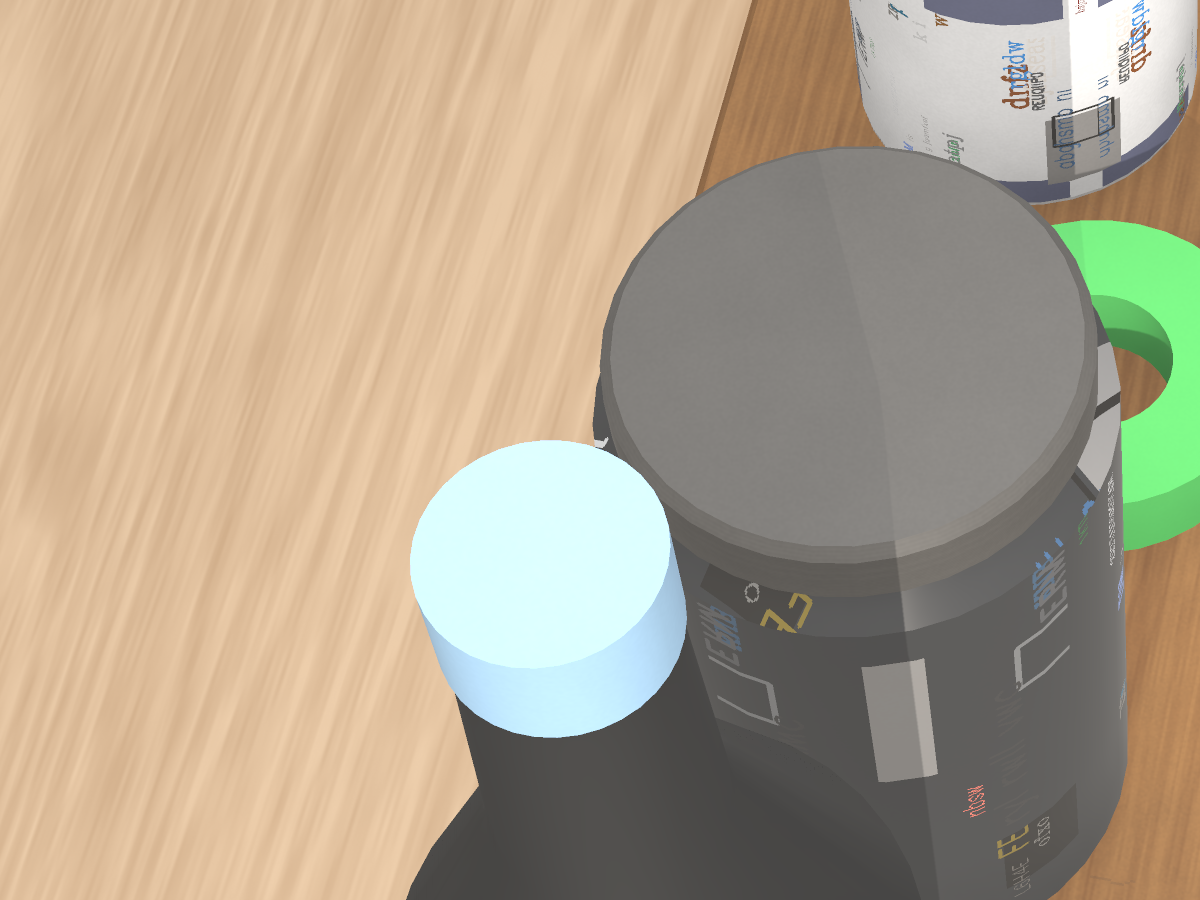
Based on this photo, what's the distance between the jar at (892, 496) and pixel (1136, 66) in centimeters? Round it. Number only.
21
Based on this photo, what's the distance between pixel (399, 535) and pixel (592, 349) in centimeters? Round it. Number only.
13
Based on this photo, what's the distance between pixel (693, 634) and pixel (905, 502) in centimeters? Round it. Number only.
5
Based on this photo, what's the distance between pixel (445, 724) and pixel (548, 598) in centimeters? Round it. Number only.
122
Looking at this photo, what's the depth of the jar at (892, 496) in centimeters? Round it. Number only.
59
